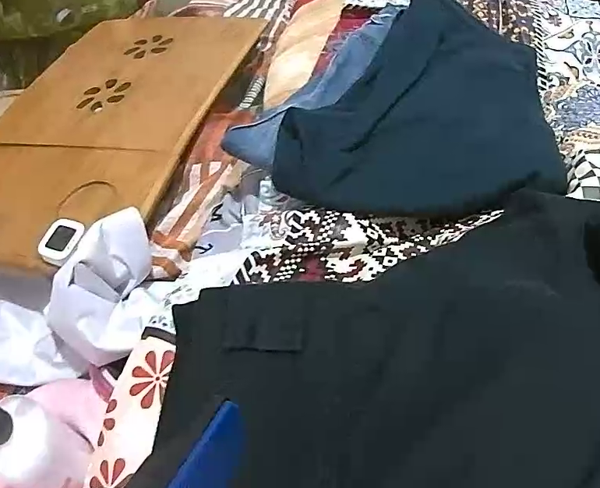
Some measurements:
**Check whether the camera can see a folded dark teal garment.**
yes

